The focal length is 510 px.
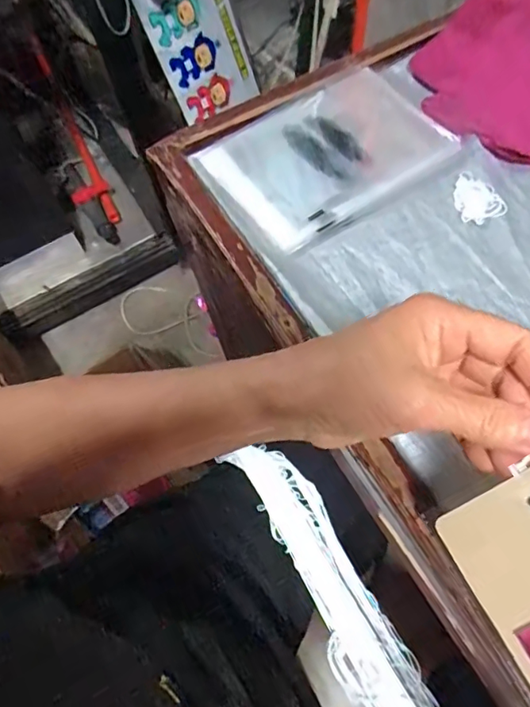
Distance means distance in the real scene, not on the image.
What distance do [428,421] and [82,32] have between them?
162.6cm

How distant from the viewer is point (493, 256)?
40.6 centimetres

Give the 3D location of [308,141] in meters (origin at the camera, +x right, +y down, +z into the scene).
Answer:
(0.039, -0.190, 0.459)

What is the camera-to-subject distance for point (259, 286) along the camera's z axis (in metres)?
0.383

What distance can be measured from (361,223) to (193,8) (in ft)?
2.554

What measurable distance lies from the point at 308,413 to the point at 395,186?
26.6cm

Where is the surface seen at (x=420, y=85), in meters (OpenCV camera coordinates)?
(0.151, -0.260, 0.496)

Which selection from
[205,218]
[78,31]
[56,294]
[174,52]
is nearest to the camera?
[205,218]

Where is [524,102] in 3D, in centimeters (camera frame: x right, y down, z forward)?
(26.3, -25.4, 51.9)

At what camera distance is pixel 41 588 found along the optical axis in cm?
27.8

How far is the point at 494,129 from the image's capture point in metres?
0.503

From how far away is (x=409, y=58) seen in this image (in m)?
0.511

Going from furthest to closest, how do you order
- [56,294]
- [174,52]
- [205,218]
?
[56,294] > [174,52] > [205,218]

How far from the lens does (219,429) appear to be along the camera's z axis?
271 mm

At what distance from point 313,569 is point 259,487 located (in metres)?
0.091

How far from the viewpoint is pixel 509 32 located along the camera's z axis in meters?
0.528

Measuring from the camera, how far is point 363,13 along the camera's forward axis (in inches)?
31.55

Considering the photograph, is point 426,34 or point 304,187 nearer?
point 304,187

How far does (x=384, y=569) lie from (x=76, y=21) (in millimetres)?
1550

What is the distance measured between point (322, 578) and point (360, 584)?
0.045 m

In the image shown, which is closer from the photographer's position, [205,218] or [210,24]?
[205,218]

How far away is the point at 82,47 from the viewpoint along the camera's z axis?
58.45 inches
